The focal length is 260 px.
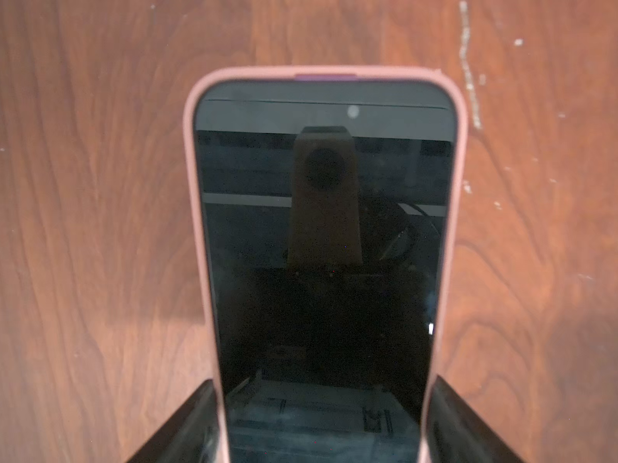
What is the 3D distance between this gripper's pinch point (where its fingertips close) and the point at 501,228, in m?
0.11

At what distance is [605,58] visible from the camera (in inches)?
4.66

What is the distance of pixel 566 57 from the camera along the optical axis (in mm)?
118

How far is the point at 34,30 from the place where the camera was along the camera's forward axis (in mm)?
116

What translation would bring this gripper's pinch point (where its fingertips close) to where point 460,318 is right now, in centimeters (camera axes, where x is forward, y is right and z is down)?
(3.5, 7.3, -1.0)

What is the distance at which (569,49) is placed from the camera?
118 millimetres

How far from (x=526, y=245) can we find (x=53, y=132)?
22.6 cm

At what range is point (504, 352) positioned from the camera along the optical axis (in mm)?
131

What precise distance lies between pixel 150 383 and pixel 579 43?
25.7 cm

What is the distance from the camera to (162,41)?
11.6 centimetres

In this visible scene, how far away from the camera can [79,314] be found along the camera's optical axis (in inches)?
4.98

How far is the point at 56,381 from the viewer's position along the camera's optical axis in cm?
12.9

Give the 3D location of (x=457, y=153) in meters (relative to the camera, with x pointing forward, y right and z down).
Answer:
(0.077, 0.046, -0.022)

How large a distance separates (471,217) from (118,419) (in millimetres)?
197

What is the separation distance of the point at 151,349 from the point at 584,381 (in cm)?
23.0

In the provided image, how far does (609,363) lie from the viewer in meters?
0.13

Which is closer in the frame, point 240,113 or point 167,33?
point 240,113

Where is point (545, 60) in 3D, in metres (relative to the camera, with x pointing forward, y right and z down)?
(0.118, 0.113, -0.076)

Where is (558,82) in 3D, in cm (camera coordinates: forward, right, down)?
(11.9, 12.1, -6.7)

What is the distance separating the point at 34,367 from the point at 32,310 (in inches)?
1.03

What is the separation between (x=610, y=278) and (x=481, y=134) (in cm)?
10.4

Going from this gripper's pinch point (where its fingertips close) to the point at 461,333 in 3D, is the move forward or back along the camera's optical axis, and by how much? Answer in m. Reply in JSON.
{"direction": "forward", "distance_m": 0.036}

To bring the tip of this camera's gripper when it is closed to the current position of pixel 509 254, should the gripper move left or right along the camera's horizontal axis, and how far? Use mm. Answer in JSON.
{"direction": "right", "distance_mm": 97}

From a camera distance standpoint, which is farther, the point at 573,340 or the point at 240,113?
the point at 573,340
